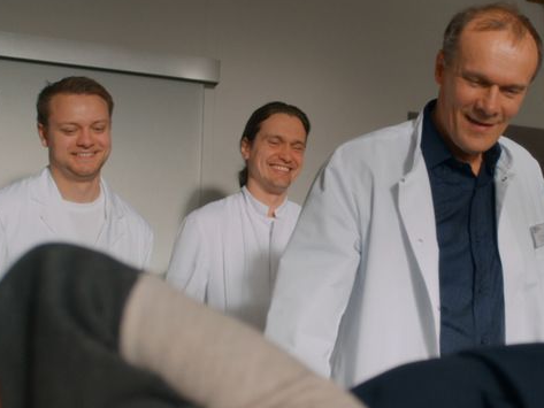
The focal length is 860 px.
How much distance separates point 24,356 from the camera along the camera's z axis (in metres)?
0.82

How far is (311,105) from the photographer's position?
314 centimetres

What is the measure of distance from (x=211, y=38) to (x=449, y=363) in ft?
7.49

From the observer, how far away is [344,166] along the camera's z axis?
1.71 m

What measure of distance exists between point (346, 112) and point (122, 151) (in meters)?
0.84

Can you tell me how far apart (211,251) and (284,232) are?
0.22 m

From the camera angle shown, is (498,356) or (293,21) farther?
(293,21)

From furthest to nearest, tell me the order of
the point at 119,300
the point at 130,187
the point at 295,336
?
the point at 130,187 → the point at 295,336 → the point at 119,300

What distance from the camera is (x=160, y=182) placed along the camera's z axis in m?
2.91

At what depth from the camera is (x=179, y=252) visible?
2.35 m

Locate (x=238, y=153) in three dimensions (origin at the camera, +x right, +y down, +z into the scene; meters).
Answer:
(-0.11, -0.17, 2.99)

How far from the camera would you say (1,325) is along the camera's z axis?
814 millimetres

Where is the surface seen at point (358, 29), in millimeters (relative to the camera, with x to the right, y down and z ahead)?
(325, -658, 3240)

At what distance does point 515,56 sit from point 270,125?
1.00 metres

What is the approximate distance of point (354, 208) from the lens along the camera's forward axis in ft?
5.50

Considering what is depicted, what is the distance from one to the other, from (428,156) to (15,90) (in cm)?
159

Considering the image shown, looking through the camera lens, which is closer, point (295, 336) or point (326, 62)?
point (295, 336)

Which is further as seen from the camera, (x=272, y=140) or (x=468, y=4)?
(x=468, y=4)

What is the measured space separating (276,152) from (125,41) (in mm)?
807

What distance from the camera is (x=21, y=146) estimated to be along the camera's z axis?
9.17 ft

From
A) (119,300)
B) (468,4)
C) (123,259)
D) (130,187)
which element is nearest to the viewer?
(119,300)

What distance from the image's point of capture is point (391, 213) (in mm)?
1664

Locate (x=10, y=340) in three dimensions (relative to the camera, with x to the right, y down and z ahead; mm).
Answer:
(-243, 127, 814)
